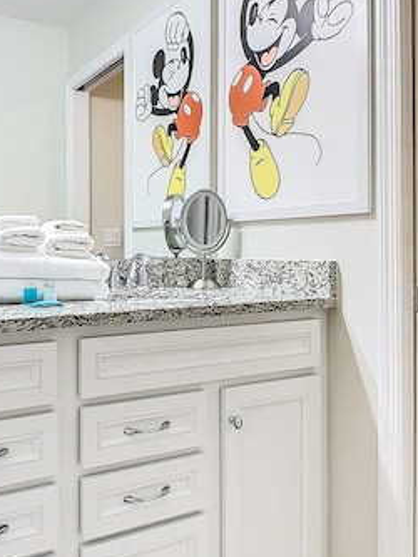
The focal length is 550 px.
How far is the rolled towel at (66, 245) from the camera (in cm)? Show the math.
Edge pixels: (44, 244), (93, 246)
True span ≈ 13.7 cm
Span in the image = √((93 - 44)² + (246 - 244)²) = 49 px
Depth = focal length · true span / span in the image = 550 · 13.7 / 49 = 153.8 cm
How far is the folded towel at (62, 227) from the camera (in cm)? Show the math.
Edge pixels: (40, 226), (88, 226)
True span ≈ 14.1 cm
Span in the image = 88 - 40 = 48 px
Depth = focal length · true span / span in the image = 550 · 14.1 / 48 = 161.6 cm
